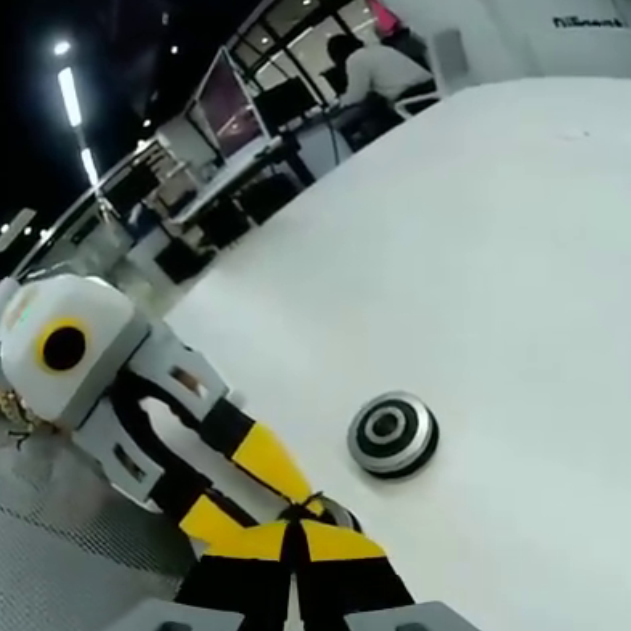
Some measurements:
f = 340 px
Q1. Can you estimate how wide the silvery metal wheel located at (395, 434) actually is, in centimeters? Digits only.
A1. 4

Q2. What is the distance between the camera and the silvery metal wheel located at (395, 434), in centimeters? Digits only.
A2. 15

